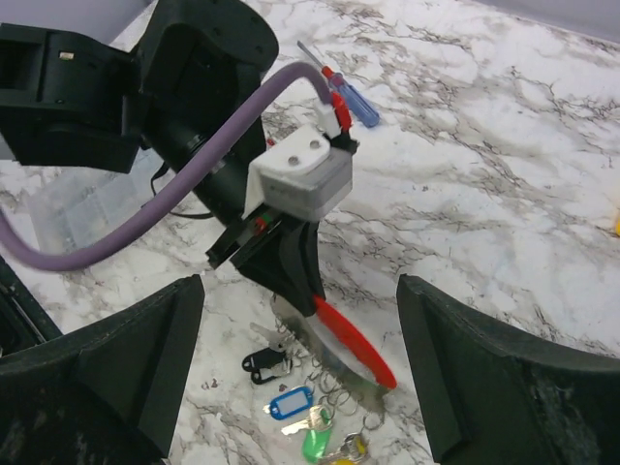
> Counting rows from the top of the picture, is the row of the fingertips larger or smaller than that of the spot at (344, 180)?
larger
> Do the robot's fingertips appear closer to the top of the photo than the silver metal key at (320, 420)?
yes
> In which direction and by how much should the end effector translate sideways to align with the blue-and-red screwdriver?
right: 0.065 meters
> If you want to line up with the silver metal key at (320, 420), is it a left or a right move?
right
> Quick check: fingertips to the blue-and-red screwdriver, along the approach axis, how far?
about 0.376 meters
